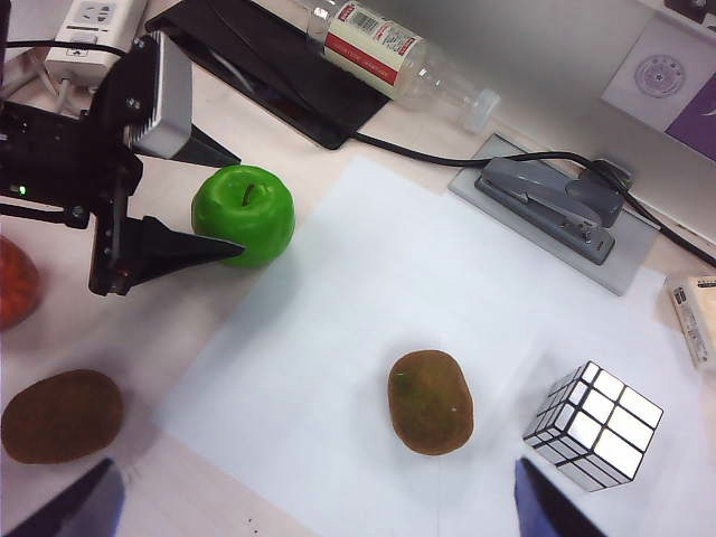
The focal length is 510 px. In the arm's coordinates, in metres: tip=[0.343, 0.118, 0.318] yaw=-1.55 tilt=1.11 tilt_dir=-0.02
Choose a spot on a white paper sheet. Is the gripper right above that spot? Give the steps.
White paper sheet: at (369, 314)
Where the gripper would land: below the picture
Gap right in the picture: about 0.034 m
Gap up in the picture: about 0.170 m
Picture right, in the arm's axes = (cos(yaw), sin(yaw)) = (cos(-1.55), sin(-1.55)) = (0.021, -1.000)
Picture up, in the arm's axes = (-sin(yaw), cos(yaw)) = (1.000, 0.021)
Move = gap right * picture right + gap up * picture up = 0.034 * (0.021, -1.000) + 0.170 * (1.000, 0.021) = (0.171, -0.030) m
Goal = tip + move = (0.343, 0.118) + (0.171, -0.030) = (0.514, 0.088) m
Distance to move = sqrt(0.171^2 + (-0.030)^2) = 0.174 m
Lined up (within 0.02 m)? 0.174 >= 0.02, so no
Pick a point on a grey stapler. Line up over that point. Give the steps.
Grey stapler: at (548, 208)
Where the gripper would land: below the picture
Gap right in the picture: about 0.195 m
Gap up in the picture: about 0.278 m
Picture right, in the arm's axes = (cos(yaw), sin(yaw)) = (cos(-1.55), sin(-1.55)) = (0.021, -1.000)
Picture up, in the arm's axes = (-sin(yaw), cos(yaw)) = (1.000, 0.021)
Move = gap right * picture right + gap up * picture up = 0.195 * (0.021, -1.000) + 0.278 * (1.000, 0.021) = (0.282, -0.189) m
Goal = tip + move = (0.343, 0.118) + (0.282, -0.189) = (0.625, -0.071) m
Distance to move = sqrt(0.282^2 + (-0.189)^2) = 0.339 m
Lined up before the move (within 0.02 m)? 0.339 >= 0.02, so no
